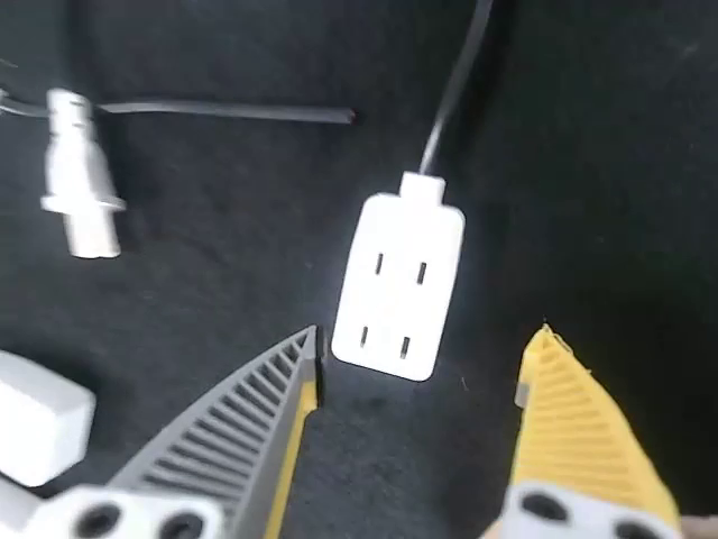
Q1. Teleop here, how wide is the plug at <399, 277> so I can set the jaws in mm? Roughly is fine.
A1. 29

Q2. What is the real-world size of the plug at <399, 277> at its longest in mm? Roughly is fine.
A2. 55

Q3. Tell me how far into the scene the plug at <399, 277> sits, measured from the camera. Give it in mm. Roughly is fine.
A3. 138

